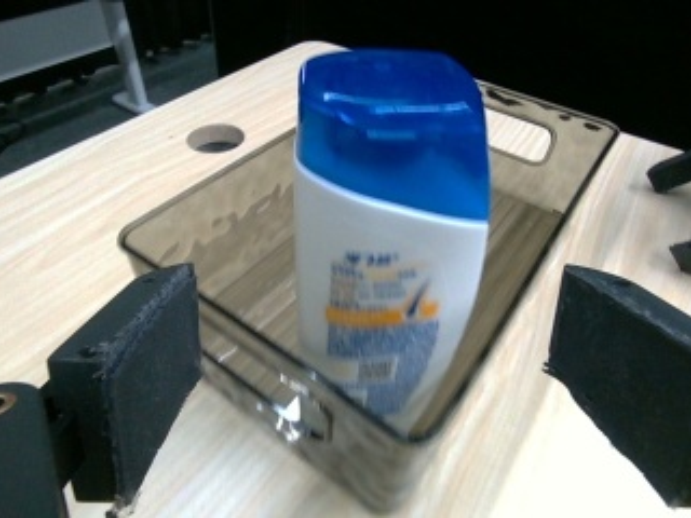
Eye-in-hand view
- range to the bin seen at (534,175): 35 cm
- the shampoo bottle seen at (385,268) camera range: 13 cm
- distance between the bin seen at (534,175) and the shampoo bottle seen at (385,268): 26 cm
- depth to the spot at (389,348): 15 cm
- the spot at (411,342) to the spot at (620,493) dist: 14 cm
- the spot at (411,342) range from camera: 15 cm
